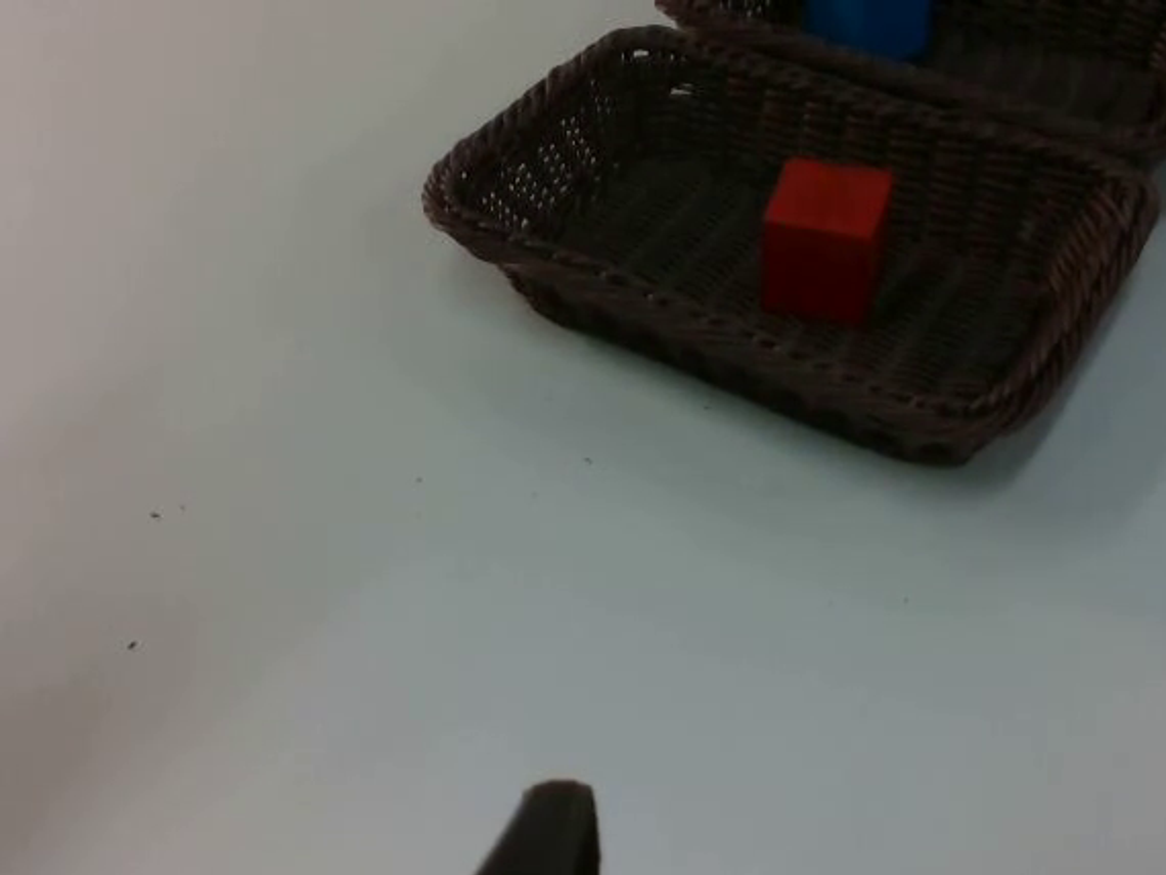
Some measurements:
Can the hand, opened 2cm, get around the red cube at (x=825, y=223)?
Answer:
No.
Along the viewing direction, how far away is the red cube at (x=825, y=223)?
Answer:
Estimated at 53.3cm.
